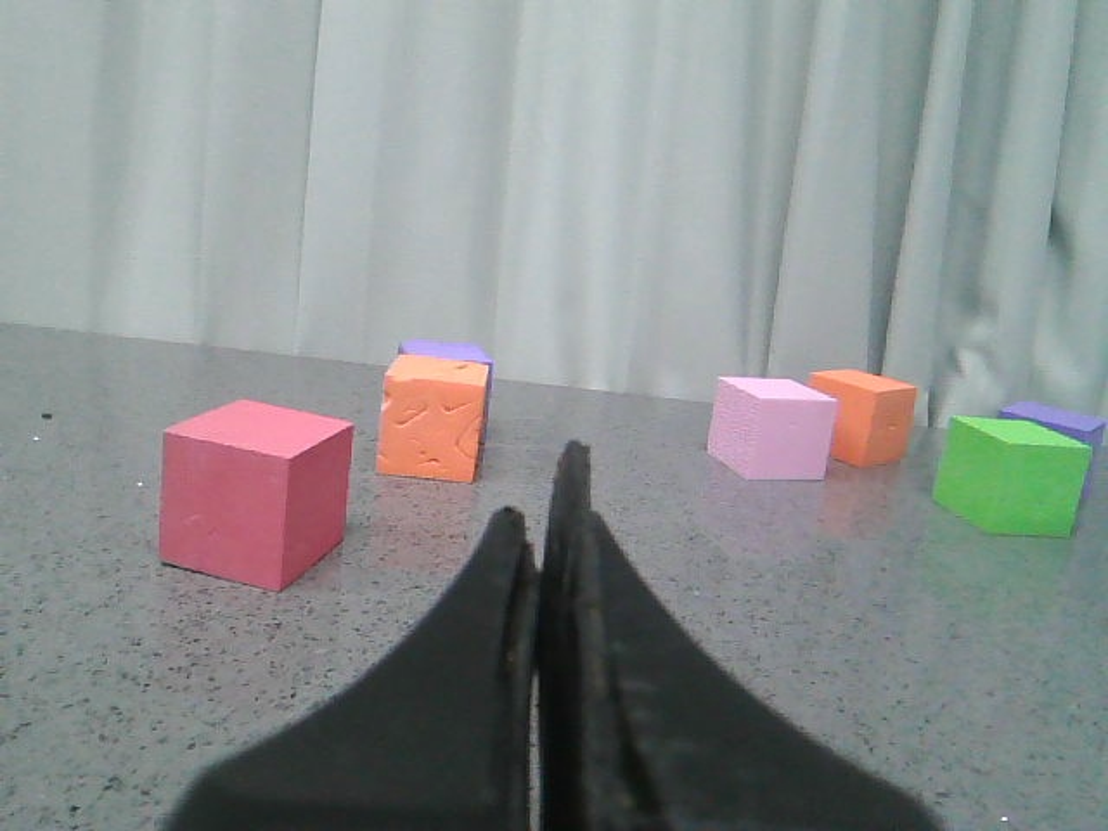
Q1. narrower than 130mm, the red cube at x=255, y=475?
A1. yes

